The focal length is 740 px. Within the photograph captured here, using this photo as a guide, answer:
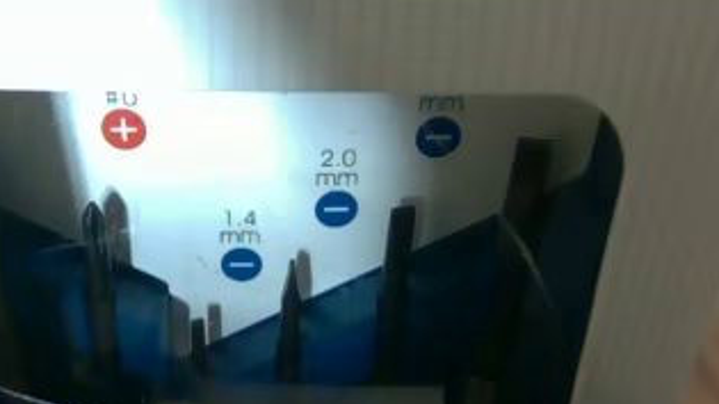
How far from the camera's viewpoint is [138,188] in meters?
0.068

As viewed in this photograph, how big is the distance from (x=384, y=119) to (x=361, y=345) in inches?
0.90

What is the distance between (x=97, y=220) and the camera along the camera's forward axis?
0.069 metres

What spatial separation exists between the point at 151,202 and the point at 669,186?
4.4 cm

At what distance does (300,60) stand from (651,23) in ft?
0.073

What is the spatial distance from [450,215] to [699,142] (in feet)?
0.076

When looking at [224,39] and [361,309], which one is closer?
[224,39]

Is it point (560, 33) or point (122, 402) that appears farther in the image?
point (122, 402)

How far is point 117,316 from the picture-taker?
0.232 ft

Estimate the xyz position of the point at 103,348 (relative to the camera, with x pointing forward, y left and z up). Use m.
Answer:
(0.070, 0.025, -0.014)

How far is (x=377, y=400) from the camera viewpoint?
7.5 centimetres

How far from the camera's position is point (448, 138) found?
0.069m

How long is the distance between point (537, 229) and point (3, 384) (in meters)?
0.050

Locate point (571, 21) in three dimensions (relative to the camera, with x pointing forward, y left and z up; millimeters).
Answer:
(49, -13, 11)

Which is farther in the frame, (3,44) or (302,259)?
(302,259)

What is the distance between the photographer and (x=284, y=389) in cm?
7.5

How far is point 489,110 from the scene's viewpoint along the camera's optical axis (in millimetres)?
68

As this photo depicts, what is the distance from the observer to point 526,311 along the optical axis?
68mm

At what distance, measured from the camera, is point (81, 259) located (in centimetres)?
6.9

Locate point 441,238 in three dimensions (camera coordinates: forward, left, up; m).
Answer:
(0.072, -0.007, -0.003)
